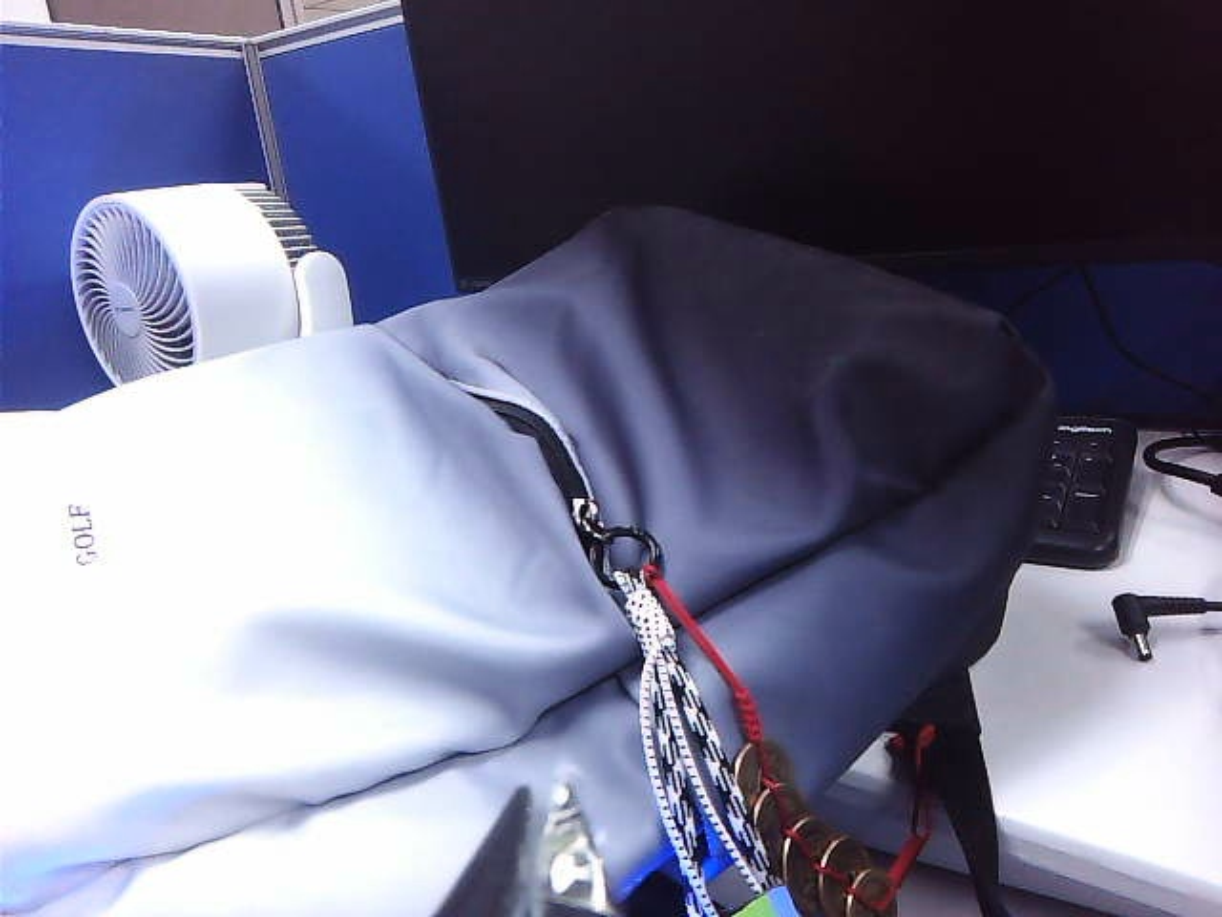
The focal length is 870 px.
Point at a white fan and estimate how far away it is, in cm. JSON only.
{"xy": [188, 272], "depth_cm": 73.1}
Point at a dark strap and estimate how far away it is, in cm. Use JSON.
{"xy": [957, 772], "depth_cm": 30.1}
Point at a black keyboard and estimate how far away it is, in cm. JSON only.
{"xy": [1089, 469], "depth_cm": 49.5}
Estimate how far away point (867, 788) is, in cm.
31.3
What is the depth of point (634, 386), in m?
0.339
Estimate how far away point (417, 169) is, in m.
0.952
